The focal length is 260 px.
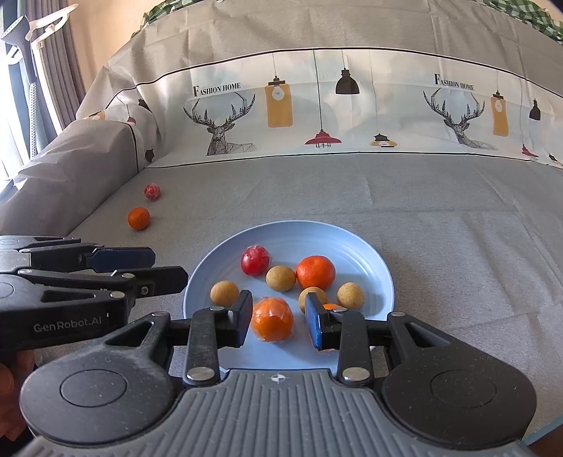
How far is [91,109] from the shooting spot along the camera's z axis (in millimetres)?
577

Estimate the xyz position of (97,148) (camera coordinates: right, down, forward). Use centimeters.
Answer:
(-36.5, -17.7, 41.6)

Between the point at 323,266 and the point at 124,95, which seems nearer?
the point at 323,266

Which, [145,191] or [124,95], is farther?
[124,95]

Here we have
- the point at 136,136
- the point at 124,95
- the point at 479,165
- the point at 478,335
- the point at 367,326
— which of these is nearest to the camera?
the point at 367,326

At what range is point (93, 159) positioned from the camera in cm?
40.6

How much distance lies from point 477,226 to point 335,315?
0.329 meters

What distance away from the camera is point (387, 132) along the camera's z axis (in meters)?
0.551

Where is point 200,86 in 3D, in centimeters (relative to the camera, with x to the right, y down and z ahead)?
(-20.1, -38.5, 57.8)

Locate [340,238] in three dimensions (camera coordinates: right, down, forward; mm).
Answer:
(68, 2, 289)

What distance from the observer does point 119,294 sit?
10.8 cm

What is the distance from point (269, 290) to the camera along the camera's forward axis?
26.6cm

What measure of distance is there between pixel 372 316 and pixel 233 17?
0.705 metres

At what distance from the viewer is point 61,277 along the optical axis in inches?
3.82

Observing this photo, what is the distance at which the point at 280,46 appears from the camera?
0.511 metres

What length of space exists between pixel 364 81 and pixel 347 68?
5.0cm

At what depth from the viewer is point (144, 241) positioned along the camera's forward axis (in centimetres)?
36.4

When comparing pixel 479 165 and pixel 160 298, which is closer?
pixel 160 298

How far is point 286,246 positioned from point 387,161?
0.980ft

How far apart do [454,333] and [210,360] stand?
22.8 centimetres

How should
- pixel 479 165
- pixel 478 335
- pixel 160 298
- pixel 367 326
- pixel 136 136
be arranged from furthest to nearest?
pixel 136 136
pixel 479 165
pixel 160 298
pixel 478 335
pixel 367 326

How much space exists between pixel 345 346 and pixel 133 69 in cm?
80.9

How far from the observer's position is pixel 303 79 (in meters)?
0.543
